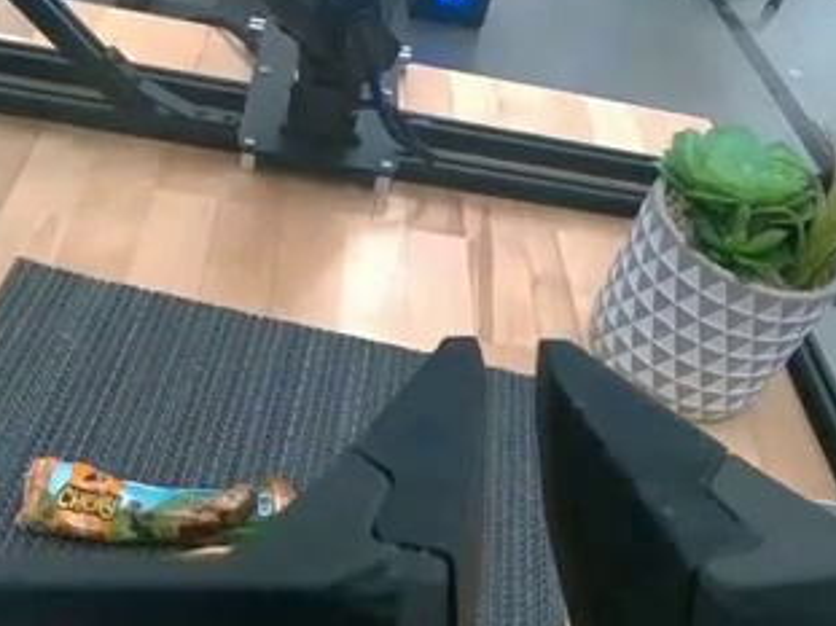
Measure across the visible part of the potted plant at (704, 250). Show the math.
Actual size ≈ 12.1 cm
Edges: (638, 217), (823, 310)
Apparent size = sqrt((823 - 638)^2 + (310 - 217)^2) = 207 px
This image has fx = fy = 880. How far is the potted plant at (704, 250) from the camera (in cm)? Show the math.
Depth = focal length * actual size / apparent size = 880 * 12.1 / 207 = 51.4 cm
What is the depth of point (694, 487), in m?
0.070
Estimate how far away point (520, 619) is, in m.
0.455
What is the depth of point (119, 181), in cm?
64.0
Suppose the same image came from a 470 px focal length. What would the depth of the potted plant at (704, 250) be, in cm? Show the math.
Depth = focal length * actual size / apparent size = 470 * 12.1 / 207 = 27.5 cm
